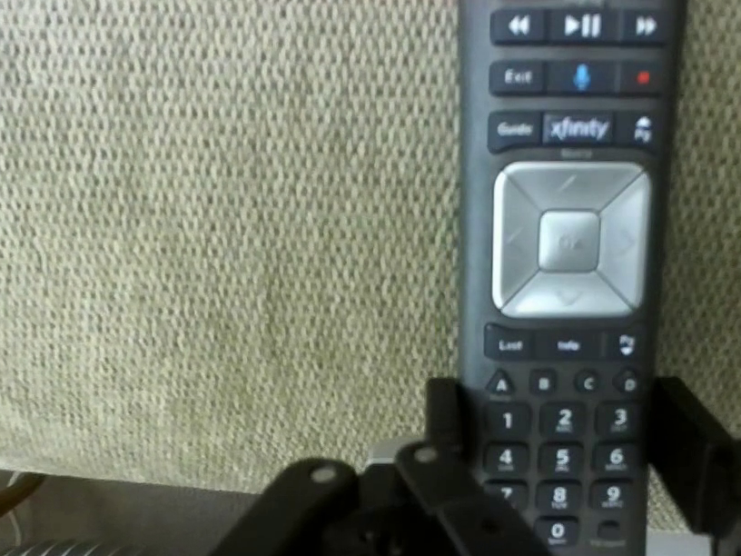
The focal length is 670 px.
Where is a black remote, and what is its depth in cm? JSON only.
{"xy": [570, 62], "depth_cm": 14.2}
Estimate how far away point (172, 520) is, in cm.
115.6
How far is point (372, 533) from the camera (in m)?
0.116
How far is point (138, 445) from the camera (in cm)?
22.3
